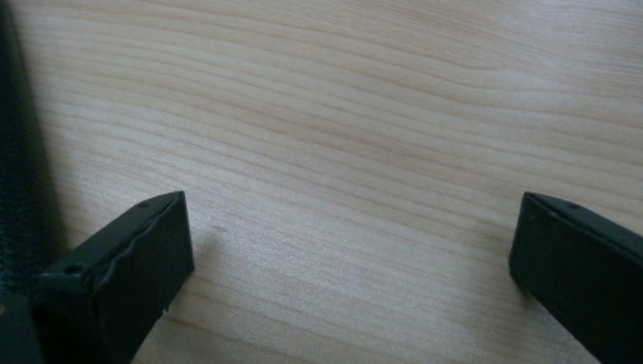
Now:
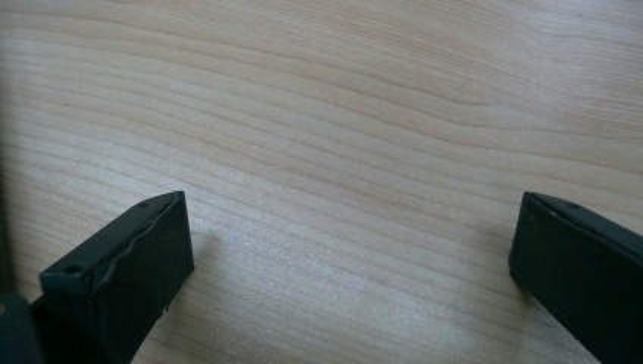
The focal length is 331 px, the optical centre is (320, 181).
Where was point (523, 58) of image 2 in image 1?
[526, 27]
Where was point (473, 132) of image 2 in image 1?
[482, 93]
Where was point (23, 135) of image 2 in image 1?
[58, 102]
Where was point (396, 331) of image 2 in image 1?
[419, 265]
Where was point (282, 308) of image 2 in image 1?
[313, 248]
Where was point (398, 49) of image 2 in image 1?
[408, 20]
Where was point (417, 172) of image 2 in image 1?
[432, 128]
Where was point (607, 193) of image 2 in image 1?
[608, 144]
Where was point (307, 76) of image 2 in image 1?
[323, 46]
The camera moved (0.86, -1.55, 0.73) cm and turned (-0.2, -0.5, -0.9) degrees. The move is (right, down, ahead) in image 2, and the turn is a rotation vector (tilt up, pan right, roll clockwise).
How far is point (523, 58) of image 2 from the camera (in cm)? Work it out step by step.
Same point in image 1: (526, 27)
Lens distortion: small
Without the rotation = (526, 27) rotated by (0.2, 0.5, 0.9) degrees = (533, 28)
Disparity in y = 28 - 58 = -30 px
Pixels from centre = 28 - 181 = -153 px
Depth = (focal length * move down - pixels from centre * move ahead) / disparity = (331 * (-1.55) - (-153) * 0.73) / (-30) = (-513.05 - (-111.69)) / (-30) = -401.36 / (-30) = 13.4 cm
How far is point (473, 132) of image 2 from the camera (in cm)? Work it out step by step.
Same point in image 1: (482, 93)
Lens distortion: small
Without the rotation = (482, 93) rotated by (0.2, 0.5, 0.9) degrees = (487, 94)
Disparity in y = 94 - 132 = -38 px
Pixels from centre = 94 - 181 = -87 px
Depth = (focal length * move down - pixels from centre * move ahead) / disparity = (331 * (-1.55) - (-87) * 0.73) / (-38) = (-513.05 - (-63.51)) / (-38) = -449.54 / (-38) = 11.8 cm
